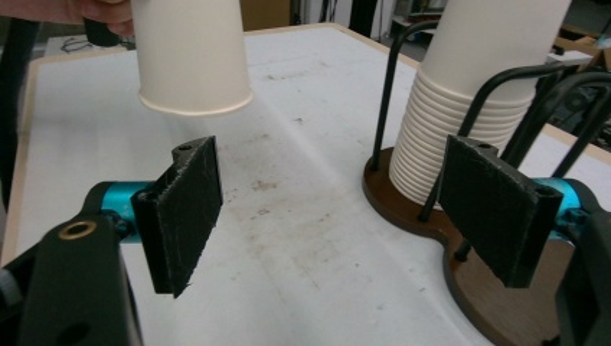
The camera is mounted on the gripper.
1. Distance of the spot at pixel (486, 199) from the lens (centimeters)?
Roughly 8.6 cm.
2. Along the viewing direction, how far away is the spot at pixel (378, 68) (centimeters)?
Roughly 49.2 cm.
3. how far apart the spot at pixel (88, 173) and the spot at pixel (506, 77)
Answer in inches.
Roughly 12.6 in.
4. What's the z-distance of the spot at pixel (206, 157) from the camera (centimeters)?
Roughly 10.1 cm.
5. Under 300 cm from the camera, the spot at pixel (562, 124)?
Yes.
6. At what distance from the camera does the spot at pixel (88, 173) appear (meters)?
Roughly 0.273 m.
